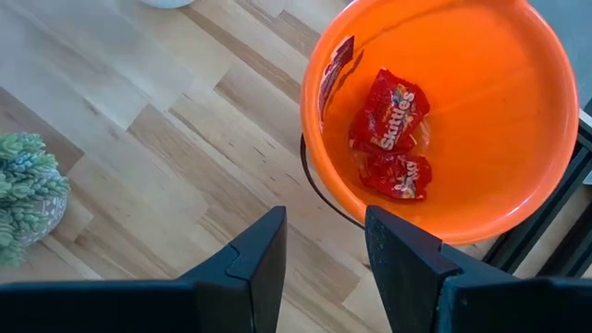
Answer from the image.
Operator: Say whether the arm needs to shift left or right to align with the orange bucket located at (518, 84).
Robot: Right.
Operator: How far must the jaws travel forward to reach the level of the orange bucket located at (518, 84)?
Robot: 11.8 cm.
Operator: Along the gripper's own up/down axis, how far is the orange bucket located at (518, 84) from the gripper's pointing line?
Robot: 3.7 cm up.
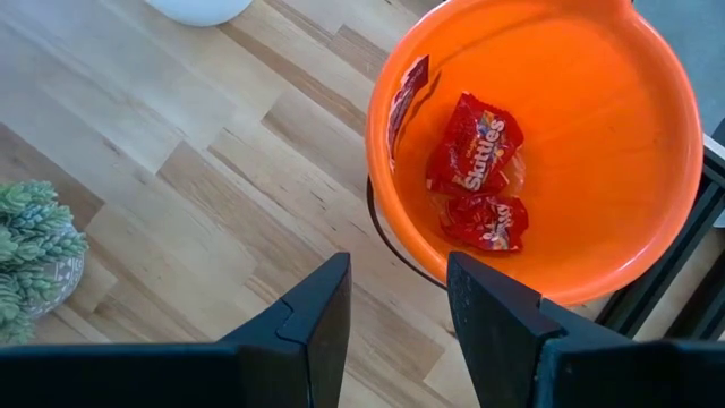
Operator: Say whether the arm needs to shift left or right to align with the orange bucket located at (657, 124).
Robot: Right.
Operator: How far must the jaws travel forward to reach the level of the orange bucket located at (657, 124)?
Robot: 10.4 cm.
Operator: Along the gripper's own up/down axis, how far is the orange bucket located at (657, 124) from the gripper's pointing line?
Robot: 2.7 cm up.
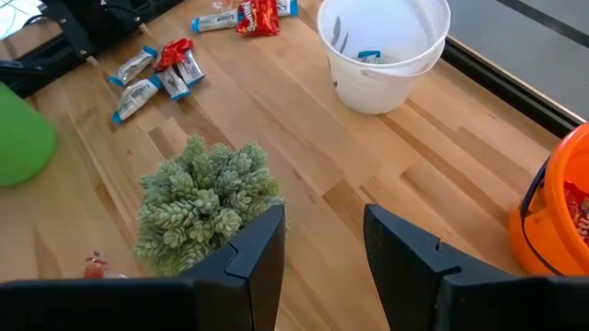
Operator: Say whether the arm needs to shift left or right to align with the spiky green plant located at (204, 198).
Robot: Left.
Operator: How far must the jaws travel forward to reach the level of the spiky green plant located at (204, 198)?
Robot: 12.7 cm.
